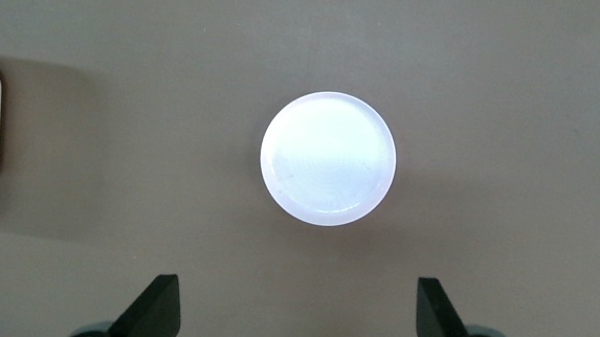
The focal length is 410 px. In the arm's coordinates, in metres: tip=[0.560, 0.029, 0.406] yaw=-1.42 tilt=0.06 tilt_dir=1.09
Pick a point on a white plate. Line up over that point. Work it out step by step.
White plate: pixel (327, 149)
Spot straight below the gripper: (332, 159)
Error right in the image ≈ -0.008 m
Error up in the image ≈ 0.015 m
Image right, in the arm's axes = (cos(yaw), sin(yaw)) = (cos(-1.42), sin(-1.42)) = (0.150, -0.989)
Image up, in the arm's axes = (-sin(yaw), cos(yaw)) = (0.989, 0.150)
Move = error right * image right + error up * image up = -0.008 * (0.150, -0.989) + 0.015 * (0.989, 0.150) = (0.014, 0.010) m
Goal = tip + move = (0.560, 0.029) + (0.014, 0.010) = (0.574, 0.039) m
Distance to move = sqrt(0.014^2 + 0.010^2) = 0.017 m
Lined up before the move (within 0.02 m)? 0.017 < 0.02, so yes
